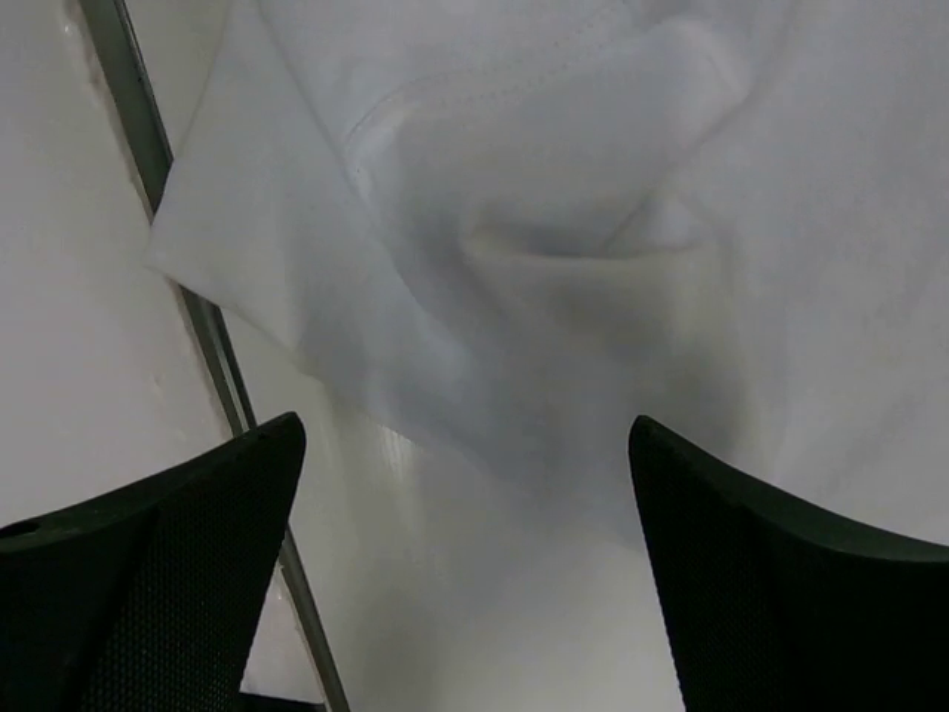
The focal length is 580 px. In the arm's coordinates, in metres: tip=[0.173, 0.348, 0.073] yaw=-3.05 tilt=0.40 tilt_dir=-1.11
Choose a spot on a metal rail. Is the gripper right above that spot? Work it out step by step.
Metal rail: at (113, 37)
Going straight down, the gripper lands at: (498, 324)
Offset right in the image ≈ -0.118 m
Offset up in the image ≈ 0.088 m
Image right, in the arm's axes = (cos(yaw), sin(yaw)) = (cos(-3.05), sin(-3.05)) = (-0.996, -0.091)
Image up, in the arm's axes = (-sin(yaw), cos(yaw)) = (0.091, -0.996)
Move = offset right * image right + offset up * image up = -0.118 * (-0.996, -0.091) + 0.088 * (0.091, -0.996) = (0.126, -0.077) m
Target = tip + move = (0.173, 0.348) + (0.126, -0.077) = (0.299, 0.271) m
Distance to move = sqrt(0.126^2 + (-0.077)^2) = 0.148 m
Lined up (within 0.02 m)? 0.148 >= 0.02, so no
